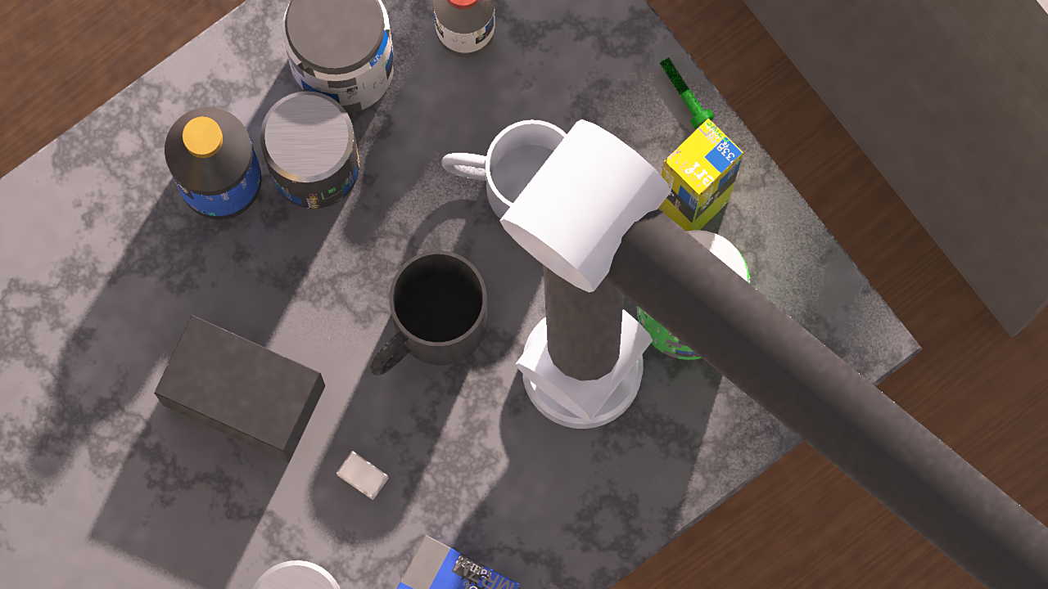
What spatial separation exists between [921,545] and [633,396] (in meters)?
0.744

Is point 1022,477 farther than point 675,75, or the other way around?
point 1022,477

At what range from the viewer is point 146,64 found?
11.199 feet

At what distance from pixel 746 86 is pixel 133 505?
0.982 m

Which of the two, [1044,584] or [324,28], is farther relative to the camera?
[324,28]

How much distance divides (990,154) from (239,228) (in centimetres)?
70.3

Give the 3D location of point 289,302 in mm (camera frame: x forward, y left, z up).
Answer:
(2716, 191, -6)

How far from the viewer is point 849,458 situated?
7.004 ft

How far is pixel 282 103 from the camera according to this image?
8.638 ft

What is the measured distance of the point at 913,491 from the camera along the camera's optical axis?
84.25 inches

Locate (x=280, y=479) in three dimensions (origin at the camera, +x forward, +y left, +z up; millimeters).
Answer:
(2690, 197, -150)

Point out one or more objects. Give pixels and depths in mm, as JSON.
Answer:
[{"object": "jar", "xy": [340, 49], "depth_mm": 2612}, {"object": "can", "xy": [310, 149], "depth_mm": 2626}]

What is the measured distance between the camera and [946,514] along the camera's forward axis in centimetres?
214.6

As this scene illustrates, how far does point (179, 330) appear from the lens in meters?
2.712

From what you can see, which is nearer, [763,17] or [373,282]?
[373,282]

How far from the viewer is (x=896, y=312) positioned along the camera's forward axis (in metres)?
3.369

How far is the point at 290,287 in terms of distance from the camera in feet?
8.919

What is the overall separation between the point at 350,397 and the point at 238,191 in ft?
0.629
